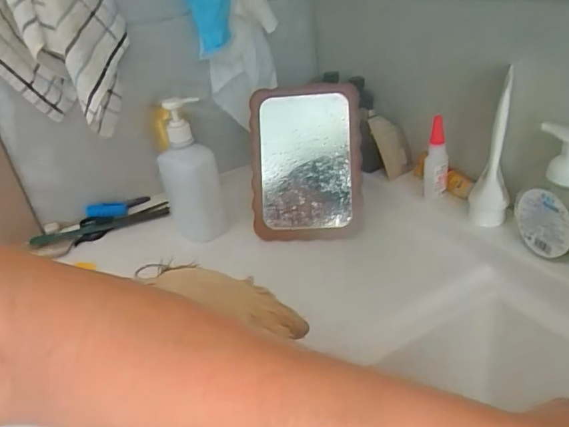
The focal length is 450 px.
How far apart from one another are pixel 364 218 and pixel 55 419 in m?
0.483

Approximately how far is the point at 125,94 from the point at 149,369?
1.881 feet

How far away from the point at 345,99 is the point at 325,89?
0.032m

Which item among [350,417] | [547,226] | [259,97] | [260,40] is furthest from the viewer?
[260,40]

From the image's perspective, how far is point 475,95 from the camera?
1.839ft

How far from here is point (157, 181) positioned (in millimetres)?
799

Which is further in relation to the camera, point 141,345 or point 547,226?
point 547,226

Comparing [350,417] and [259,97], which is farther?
[259,97]

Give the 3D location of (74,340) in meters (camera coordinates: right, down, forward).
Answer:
(-0.090, 0.054, 0.193)

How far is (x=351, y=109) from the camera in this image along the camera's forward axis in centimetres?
63.4

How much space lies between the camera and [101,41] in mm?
590

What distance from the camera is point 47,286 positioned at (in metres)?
0.200

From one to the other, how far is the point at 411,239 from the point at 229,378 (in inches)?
17.55

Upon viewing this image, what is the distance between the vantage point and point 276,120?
25.50 inches

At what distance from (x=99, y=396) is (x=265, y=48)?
0.663 m

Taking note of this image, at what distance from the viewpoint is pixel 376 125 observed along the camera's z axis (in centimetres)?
68.6

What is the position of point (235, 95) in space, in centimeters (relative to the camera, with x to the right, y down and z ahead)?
(-8.5, -20.8, 79.0)

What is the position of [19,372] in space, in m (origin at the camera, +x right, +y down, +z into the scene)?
(-0.115, 0.069, 0.194)

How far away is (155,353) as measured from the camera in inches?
7.43

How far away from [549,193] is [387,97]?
31.4 centimetres

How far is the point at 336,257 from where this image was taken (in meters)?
0.588

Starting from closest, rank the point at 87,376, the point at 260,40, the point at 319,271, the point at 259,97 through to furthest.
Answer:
the point at 87,376 → the point at 319,271 → the point at 259,97 → the point at 260,40

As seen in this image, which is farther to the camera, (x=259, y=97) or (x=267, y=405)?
(x=259, y=97)
